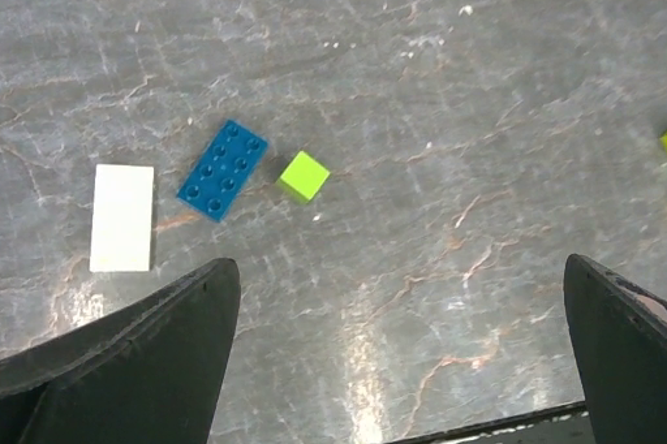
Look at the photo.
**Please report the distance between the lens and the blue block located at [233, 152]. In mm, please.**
Approximately 373 mm

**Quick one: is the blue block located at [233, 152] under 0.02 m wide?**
No

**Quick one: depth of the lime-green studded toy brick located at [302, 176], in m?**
Approximately 0.373 m

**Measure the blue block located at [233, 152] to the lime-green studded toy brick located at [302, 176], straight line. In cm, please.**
Approximately 4.9 cm

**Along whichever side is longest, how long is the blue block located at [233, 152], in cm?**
Approximately 6.3 cm

